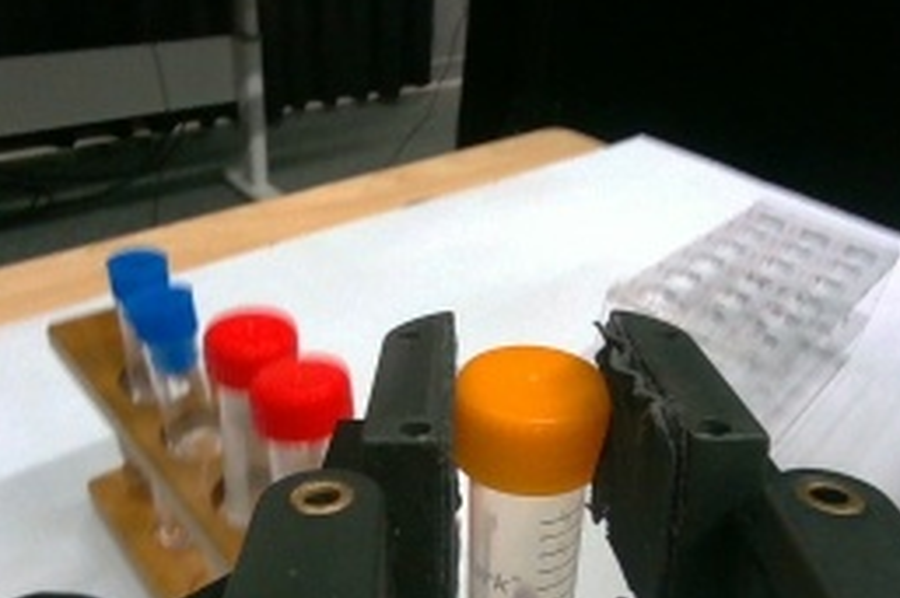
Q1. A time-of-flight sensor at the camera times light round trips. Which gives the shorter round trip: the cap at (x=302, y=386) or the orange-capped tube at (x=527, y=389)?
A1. the orange-capped tube

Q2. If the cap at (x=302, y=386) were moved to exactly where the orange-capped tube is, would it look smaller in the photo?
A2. no

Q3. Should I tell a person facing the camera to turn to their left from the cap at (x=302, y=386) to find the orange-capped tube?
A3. yes

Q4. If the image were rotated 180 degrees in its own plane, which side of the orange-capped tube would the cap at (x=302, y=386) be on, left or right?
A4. right

